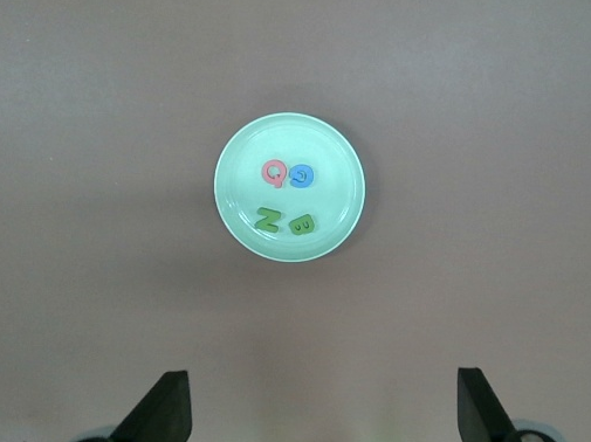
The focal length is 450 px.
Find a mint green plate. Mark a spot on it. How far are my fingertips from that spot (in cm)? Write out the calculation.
Where the fingertips would meet: pixel (323, 377), depth ~ 16.4 cm
Mint green plate: pixel (289, 174), depth ~ 61.2 cm
Forward = object depth - fingertip depth = 61.2 - 16.4 = 44.8 cm
Right of the fingertips ~ -7.6 cm
Down from the fingertips ~ -11.0 cm
Distance = sqrt(forward**2 + right**2 + down**2) = sqrt(44.8**2 + (-7.6)**2 + (-11.0)**2) = 46.8 cm
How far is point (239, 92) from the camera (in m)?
0.594
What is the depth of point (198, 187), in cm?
62.0
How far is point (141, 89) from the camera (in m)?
0.594
